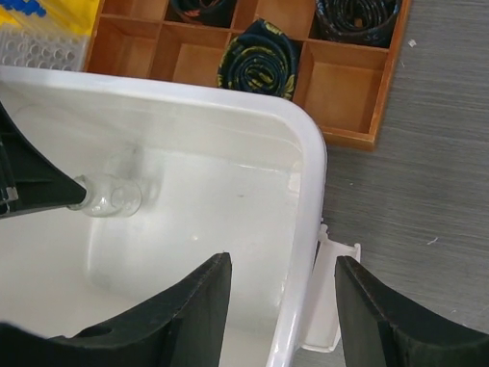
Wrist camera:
> Which way should I jog the tool to line it up with the wooden tray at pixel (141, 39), left or right?
Left.
> left or right of the jaws: the white bin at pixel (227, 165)
Left.
> What is the projected distance from the fingertips to the white bin along the approach direction? Round it.
25 centimeters.
> How far must you still advance to be level with the wooden tray? Round it.
39 centimeters.
